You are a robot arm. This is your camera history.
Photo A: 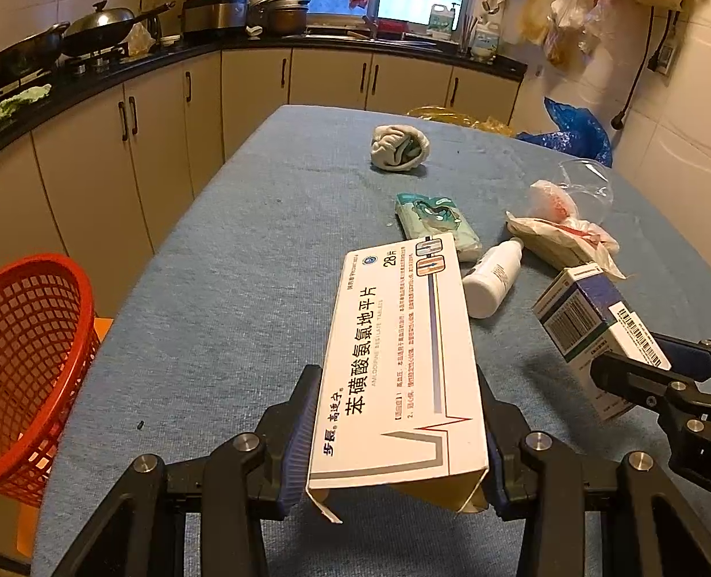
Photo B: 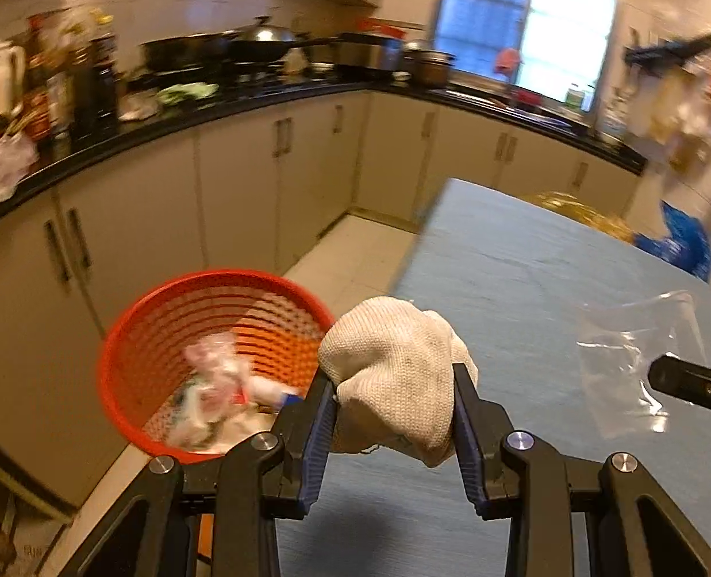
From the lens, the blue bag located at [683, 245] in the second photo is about 26.8 in away.
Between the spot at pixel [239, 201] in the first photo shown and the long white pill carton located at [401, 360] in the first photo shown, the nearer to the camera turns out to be the long white pill carton located at [401, 360] in the first photo shown.
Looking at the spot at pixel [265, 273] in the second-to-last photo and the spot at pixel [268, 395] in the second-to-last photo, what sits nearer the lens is the spot at pixel [268, 395] in the second-to-last photo.
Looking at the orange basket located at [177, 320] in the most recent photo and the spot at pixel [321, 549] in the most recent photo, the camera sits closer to the spot at pixel [321, 549] in the most recent photo.
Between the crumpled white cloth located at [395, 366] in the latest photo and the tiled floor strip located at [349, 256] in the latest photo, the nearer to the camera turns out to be the crumpled white cloth.
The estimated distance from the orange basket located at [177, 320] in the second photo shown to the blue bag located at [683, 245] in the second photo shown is 46.5 in.
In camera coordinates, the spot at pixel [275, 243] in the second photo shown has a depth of 52.6 in.
